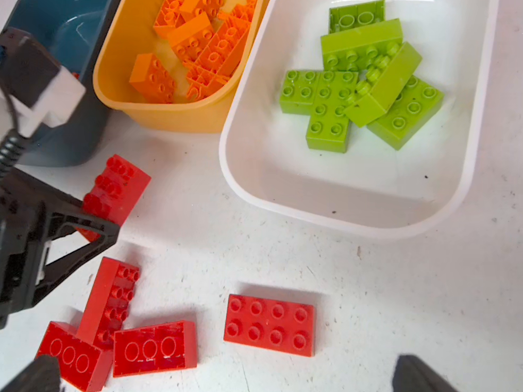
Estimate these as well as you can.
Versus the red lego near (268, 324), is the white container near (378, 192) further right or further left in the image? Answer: right
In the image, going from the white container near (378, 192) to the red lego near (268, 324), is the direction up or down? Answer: down
